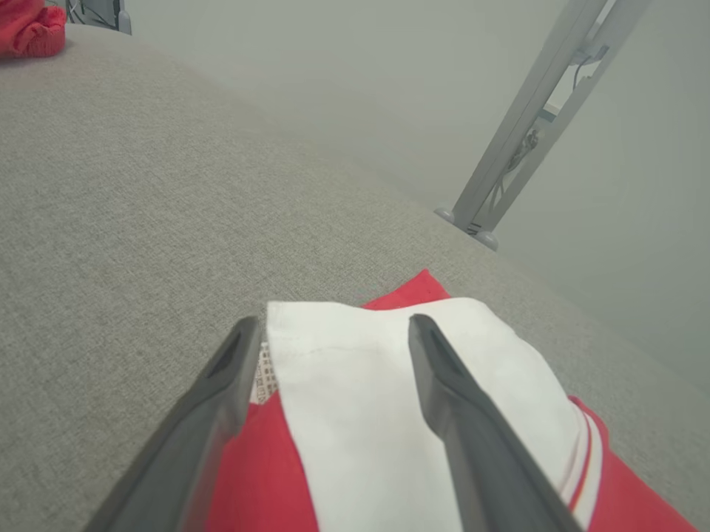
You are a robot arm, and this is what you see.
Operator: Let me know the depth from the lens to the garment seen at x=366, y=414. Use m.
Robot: 0.134 meters
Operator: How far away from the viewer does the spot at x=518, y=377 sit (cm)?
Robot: 17.0 centimeters
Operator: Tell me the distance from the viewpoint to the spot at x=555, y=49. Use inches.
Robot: 17.2 inches
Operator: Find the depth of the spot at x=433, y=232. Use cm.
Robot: 26.7 centimeters
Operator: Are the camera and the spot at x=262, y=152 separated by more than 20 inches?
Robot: No
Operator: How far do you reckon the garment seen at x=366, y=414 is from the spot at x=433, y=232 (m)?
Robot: 0.163 meters
